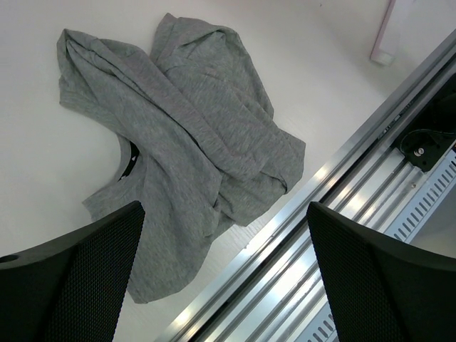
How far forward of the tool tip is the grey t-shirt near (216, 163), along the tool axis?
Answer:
approximately 130 mm
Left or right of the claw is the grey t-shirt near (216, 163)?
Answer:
left
